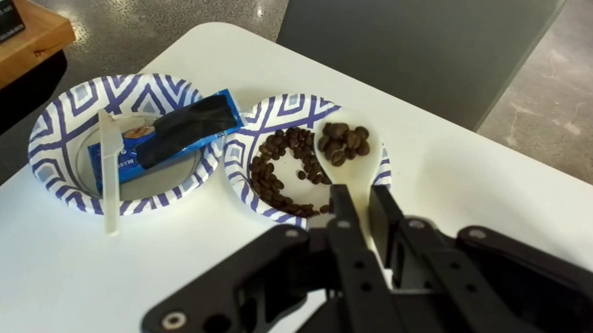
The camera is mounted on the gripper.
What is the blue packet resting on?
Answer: The blue packet is resting on the left patterned bowl.
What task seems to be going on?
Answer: The gripper is using a white spoon to scoop coffee beans.
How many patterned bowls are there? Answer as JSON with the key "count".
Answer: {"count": 2}
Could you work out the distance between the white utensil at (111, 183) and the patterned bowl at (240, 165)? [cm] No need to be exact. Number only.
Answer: 10
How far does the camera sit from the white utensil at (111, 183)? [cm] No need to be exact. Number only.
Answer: 27
